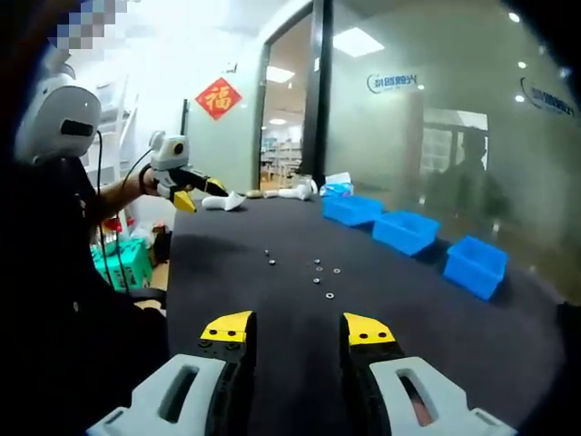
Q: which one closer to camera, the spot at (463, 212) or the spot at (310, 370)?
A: the spot at (310, 370)
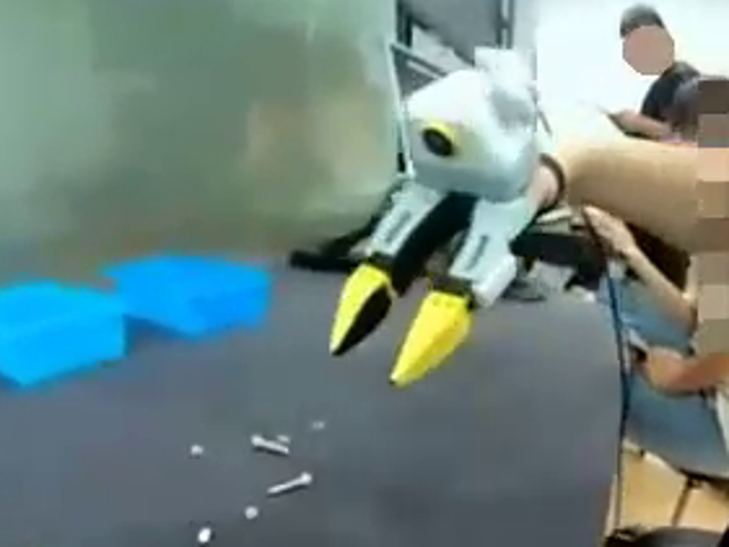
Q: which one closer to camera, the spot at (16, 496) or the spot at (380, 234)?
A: the spot at (16, 496)
